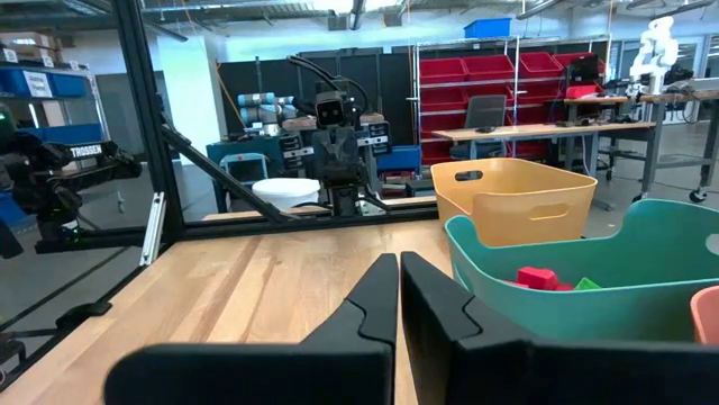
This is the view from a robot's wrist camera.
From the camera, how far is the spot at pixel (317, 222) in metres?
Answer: About 0.8m.
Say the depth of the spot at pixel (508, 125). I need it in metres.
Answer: About 3.6m.
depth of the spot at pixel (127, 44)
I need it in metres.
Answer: About 0.7m.
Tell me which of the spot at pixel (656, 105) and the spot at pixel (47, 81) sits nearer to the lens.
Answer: The spot at pixel (656, 105).
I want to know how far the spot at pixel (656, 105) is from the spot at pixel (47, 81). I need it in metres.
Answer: About 5.3m.
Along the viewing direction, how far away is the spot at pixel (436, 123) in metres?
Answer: About 3.6m.
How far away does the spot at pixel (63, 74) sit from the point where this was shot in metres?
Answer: About 3.6m.
